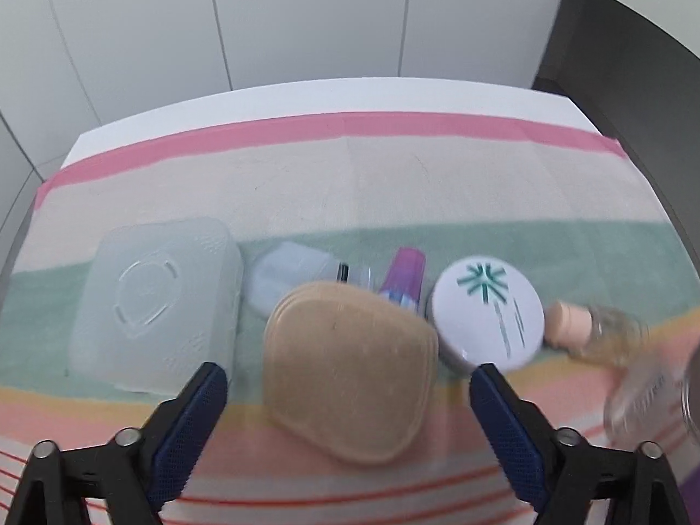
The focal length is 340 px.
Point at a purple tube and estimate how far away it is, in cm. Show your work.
Location: (403, 285)
Opposite edges: (388, 271), (422, 282)
Apparent span = sqrt((422 - 388)^2 + (282 - 271)^2) = 36 px
Real span: about 1.6 cm
Depth = focal length * real span / apparent span = 340 * 1.6 / 36 = 15.1 cm
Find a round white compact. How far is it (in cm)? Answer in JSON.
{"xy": [484, 307], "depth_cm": 13.9}
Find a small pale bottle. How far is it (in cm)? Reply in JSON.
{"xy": [596, 335], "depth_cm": 13.0}
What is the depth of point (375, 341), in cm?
10.8
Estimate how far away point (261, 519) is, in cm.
10.6
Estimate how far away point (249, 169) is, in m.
0.200
